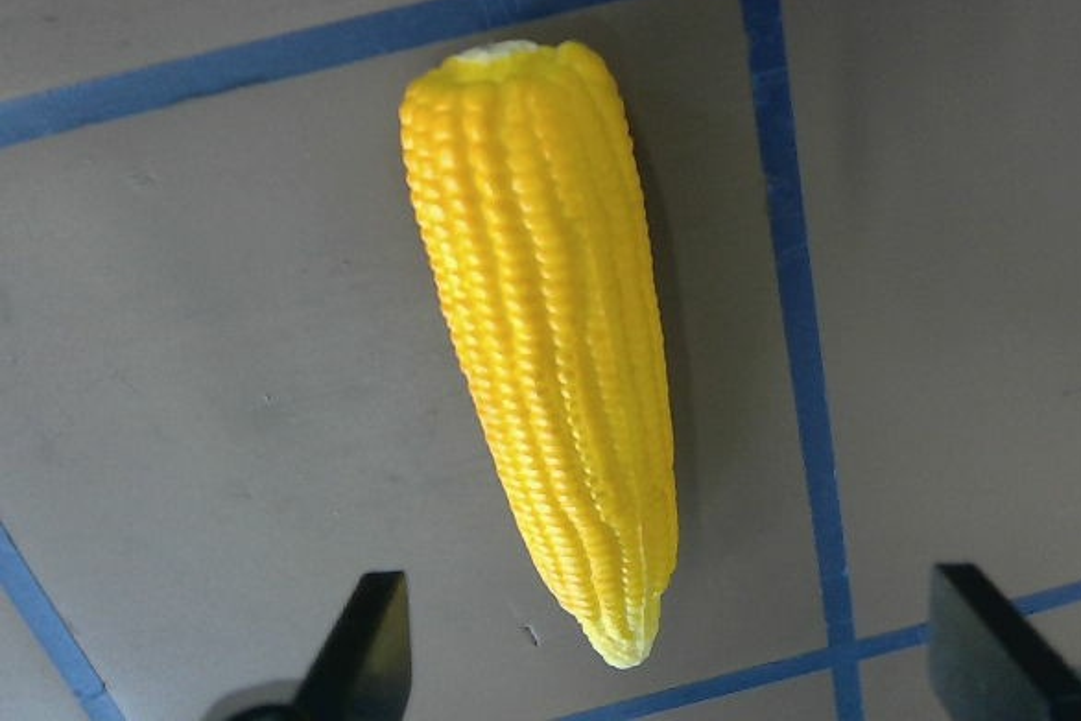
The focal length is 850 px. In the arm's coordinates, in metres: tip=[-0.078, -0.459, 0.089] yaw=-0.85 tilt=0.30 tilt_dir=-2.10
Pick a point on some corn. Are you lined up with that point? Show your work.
Corn: pixel (526, 196)
Going straight down, the gripper lands at: (627, 448)
Offset right in the image ≈ -0.022 m
Offset up in the image ≈ 0.063 m
Image right, in the arm's axes = (cos(yaw), sin(yaw)) = (cos(-0.85), sin(-0.85)) = (0.660, -0.751)
Image up, in the arm's axes = (-sin(yaw), cos(yaw)) = (0.751, 0.660)
Move = offset right · image right + offset up · image up = -0.022 · (0.660, -0.751) + 0.063 · (0.751, 0.660) = (0.033, 0.058) m
Target = tip + move = (-0.078, -0.459) + (0.033, 0.058) = (-0.045, -0.401) m
Distance to move = √(0.033² + 0.058²) = 0.067 m
Lined up (within 0.02 m)? 0.067 ≥ 0.02, so no
